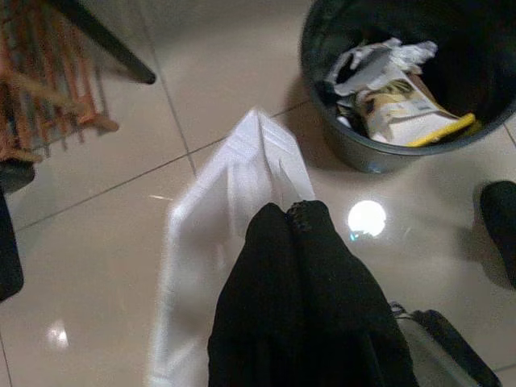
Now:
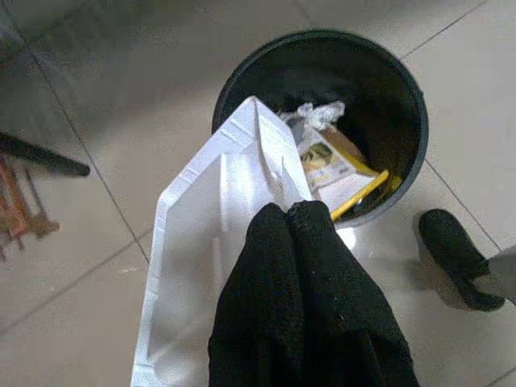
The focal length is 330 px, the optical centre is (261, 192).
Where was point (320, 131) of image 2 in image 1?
[403, 70]
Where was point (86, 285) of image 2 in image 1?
[134, 188]
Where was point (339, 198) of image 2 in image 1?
[414, 134]
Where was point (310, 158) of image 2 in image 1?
[389, 91]
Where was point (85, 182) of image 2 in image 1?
[150, 90]
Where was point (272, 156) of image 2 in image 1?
moved
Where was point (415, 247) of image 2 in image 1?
[471, 215]
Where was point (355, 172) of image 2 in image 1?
[435, 111]
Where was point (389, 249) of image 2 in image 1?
[442, 212]
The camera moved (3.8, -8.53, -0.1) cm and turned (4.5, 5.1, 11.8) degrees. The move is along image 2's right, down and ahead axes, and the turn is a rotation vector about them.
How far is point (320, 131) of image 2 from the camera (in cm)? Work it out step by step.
Same point in image 1: (403, 70)
Lens distortion: small
With the camera's turn undone = (403, 70) rotated by (-4.5, -5.1, -11.8) degrees = (343, 80)
Disparity in y = 80 - 131 = -51 px
Pixels from centre = 80 - 192 = -112 px
Depth = (focal length * move down - pixels from centre * move ahead) / disparity = (330 * (-8.53) - (-112) * (-0.1)) / (-51) = (-2814.9 - 11.2) / (-51) = -2826.1 / (-51) = 55.4 cm
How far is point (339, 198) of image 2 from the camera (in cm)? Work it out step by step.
Same point in image 1: (414, 134)
Lens distortion: small
With the camera's turn undone = (414, 134) rotated by (-4.5, -5.1, -11.8) degrees = (366, 136)
Disparity in y = 136 - 198 = -62 px
Pixels from centre = 136 - 192 = -56 px
Depth = (focal length * move down - pixels from centre * move ahead) / disparity = (330 * (-8.53) - (-56) * (-0.1)) / (-62) = (-2814.9 - 5.6) / (-62) = -2820.5 / (-62) = 45.5 cm
